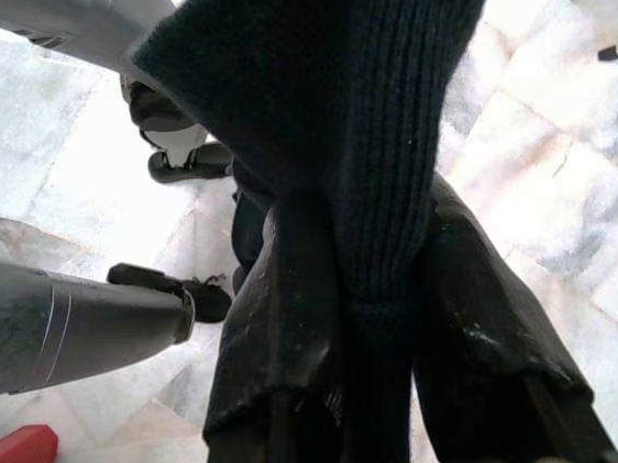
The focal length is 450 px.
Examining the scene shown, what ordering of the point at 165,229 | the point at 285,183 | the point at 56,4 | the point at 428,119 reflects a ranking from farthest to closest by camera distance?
the point at 165,229 → the point at 56,4 → the point at 285,183 → the point at 428,119

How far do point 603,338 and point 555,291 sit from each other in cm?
12.9

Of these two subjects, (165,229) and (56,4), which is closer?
(56,4)

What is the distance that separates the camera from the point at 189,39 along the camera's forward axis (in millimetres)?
73

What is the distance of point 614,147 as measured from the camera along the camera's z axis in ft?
2.95

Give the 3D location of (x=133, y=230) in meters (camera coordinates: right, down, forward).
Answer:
(-0.327, -0.002, 0.841)

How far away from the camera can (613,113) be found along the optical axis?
0.91 meters

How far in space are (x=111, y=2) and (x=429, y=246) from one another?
0.33m

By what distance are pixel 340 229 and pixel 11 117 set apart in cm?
100.5

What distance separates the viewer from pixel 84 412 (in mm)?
790

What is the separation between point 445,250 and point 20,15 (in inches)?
12.94

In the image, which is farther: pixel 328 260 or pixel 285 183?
pixel 285 183

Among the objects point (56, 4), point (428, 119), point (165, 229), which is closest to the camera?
point (428, 119)

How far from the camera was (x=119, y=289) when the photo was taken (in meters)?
0.41

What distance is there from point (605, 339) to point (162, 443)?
0.86m

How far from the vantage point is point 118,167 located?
855 millimetres

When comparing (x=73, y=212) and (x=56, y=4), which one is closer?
(x=56, y=4)

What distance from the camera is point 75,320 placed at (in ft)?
1.12

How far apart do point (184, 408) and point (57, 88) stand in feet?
2.14

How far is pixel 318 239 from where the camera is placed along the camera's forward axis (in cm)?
6.7

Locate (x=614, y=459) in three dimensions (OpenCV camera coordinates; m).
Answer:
(0.044, 0.033, 0.062)

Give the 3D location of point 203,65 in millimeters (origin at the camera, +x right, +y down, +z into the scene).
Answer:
(-18, -28, 76)

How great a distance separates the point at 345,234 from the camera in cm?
6.5
